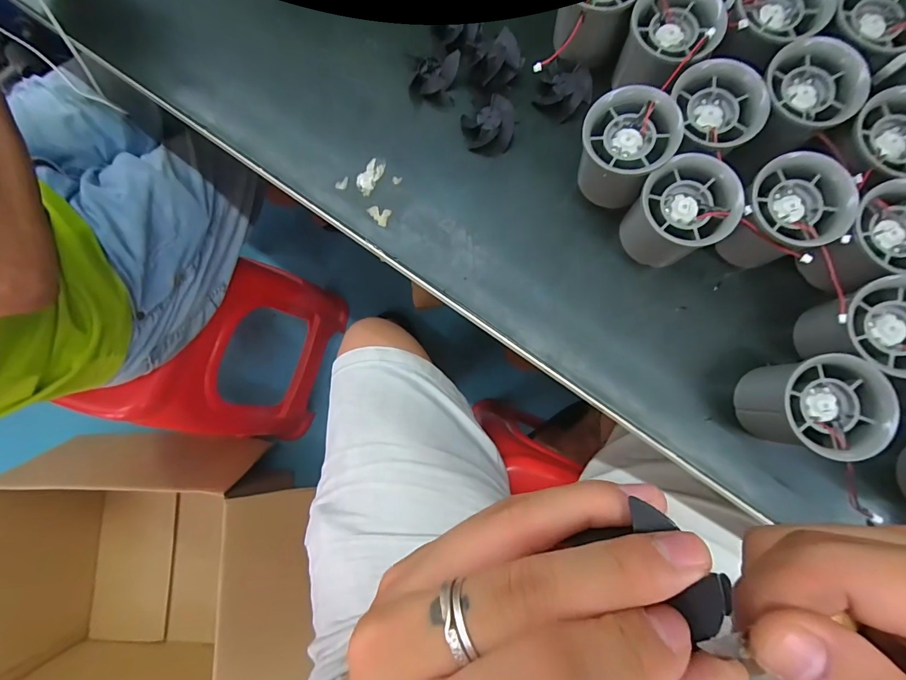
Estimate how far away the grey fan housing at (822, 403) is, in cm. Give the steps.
Edge pixels: (738, 381), (898, 429)
Physical span: about 10.0 cm
Span in the image = sqrt((898 - 738)^2 + (429 - 381)^2) = 167 px
Focal length: about 400 px
Depth = focal length * physical span / span in the image = 400 * 10.0 / 167 = 24.0 cm
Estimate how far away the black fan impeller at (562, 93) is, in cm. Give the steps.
Edge pixels: (534, 97), (592, 96)
Physical span: about 4.3 cm
Span in the image = sqrt((592 - 534)^2 + (97 - 96)^2) = 58 px
Depth = focal length * physical span / span in the image = 400 * 4.3 / 58 = 29.7 cm
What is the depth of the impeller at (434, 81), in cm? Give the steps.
Edge pixels: (433, 56), (433, 105)
Physical span: about 3.8 cm
Span in the image = 105 - 56 = 49 px
Depth = focal length * physical span / span in the image = 400 * 3.8 / 49 = 31.0 cm
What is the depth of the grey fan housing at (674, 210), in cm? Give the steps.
Edge pixels: (619, 239), (739, 178)
Physical span: about 8.7 cm
Span in the image = sqrt((739 - 619)^2 + (239 - 178)^2) = 135 px
Depth = focal length * physical span / span in the image = 400 * 8.7 / 135 = 25.8 cm
